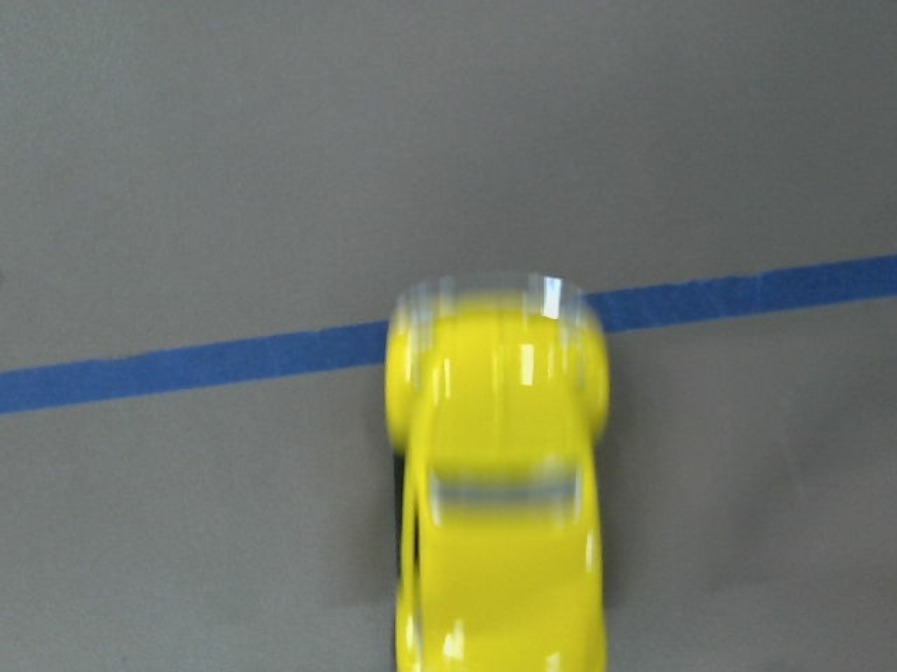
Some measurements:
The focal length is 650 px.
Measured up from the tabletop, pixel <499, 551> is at forty-three millimetres.
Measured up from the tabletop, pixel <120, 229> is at zero millimetres.
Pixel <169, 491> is zero millimetres above the tabletop.
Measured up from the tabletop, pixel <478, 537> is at forty-three millimetres.
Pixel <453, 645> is forty-four millimetres above the tabletop.
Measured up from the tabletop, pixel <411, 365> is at twenty-seven millimetres.
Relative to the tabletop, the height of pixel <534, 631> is forty-five millimetres.
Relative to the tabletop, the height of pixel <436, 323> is twenty-six millimetres.
